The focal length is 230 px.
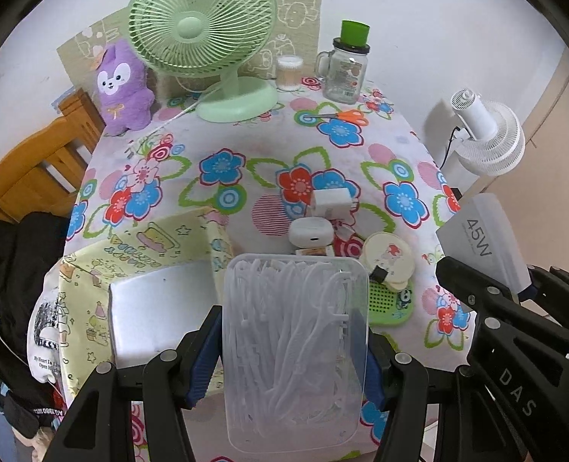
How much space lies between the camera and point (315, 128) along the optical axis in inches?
15.50

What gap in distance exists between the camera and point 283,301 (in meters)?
0.089

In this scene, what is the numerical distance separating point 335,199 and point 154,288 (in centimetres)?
24.9

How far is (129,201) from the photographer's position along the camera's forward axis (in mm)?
321

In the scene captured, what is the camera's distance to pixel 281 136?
15.01 inches

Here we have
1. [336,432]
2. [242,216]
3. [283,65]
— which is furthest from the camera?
[283,65]

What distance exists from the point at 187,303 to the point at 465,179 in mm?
1474

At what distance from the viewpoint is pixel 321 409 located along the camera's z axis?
7.5 centimetres

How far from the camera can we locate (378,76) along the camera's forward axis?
514 millimetres

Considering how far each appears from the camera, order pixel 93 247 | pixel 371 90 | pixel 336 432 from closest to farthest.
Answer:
1. pixel 336 432
2. pixel 93 247
3. pixel 371 90

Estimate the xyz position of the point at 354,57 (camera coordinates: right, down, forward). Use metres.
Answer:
(0.130, -0.333, 0.338)

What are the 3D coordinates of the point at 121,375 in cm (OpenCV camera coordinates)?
(-6.0, 5.1, 5.7)

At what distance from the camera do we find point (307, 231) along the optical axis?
0.862 ft

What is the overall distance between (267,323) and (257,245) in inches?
8.08

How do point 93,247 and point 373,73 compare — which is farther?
point 373,73

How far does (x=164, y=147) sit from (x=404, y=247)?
1.422 ft

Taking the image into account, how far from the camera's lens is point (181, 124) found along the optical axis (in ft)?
1.329

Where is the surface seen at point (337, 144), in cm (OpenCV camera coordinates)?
(9.0, -14.8, 37.4)

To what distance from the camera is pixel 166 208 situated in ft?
1.025

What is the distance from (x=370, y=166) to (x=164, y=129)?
15.82 inches

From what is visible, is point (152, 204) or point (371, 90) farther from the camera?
point (371, 90)

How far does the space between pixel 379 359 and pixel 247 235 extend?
24.1cm

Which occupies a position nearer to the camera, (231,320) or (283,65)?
(231,320)
